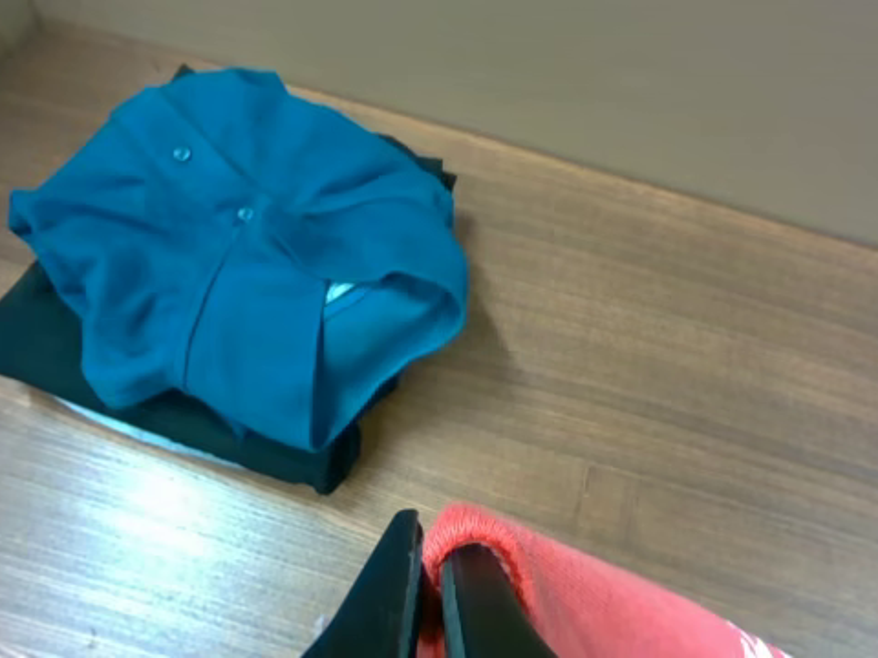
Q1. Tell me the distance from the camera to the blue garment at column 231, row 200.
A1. 38.1 cm

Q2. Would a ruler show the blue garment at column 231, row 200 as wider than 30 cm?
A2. No

